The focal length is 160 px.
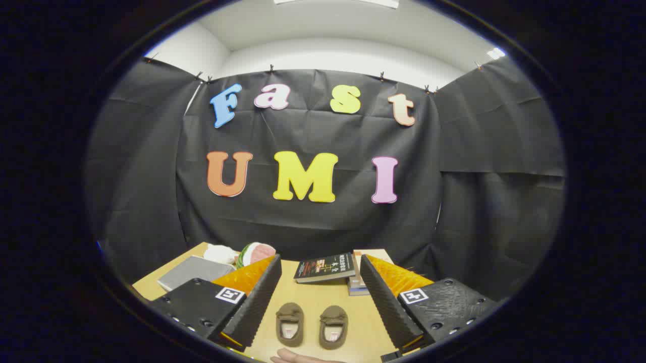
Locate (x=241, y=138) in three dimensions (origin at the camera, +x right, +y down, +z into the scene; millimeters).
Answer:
(-546, -332, 892)

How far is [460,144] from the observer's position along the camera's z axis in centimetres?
75.1

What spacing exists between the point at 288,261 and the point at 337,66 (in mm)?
1509

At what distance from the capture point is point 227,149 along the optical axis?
2.912ft

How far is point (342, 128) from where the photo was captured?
916 millimetres

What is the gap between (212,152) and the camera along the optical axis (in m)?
0.879

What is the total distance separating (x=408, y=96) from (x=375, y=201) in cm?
93.1

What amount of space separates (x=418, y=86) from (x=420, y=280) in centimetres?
151.5

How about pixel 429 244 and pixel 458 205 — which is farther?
pixel 429 244

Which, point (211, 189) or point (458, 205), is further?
point (211, 189)

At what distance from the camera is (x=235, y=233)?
0.868 metres

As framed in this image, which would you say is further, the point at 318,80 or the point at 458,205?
the point at 318,80

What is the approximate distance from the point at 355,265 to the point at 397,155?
747 millimetres

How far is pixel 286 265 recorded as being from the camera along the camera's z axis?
28.04 inches

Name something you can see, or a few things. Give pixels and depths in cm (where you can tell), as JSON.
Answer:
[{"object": "flat grey storage box", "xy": [189, 272]}, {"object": "counter", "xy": [313, 297], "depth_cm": 47.6}, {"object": "dark-covered book", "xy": [324, 266], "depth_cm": 62.2}]

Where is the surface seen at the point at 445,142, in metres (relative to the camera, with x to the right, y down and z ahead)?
(0.825, -0.332, 0.876)

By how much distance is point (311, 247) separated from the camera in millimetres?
892

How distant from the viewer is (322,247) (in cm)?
89.6
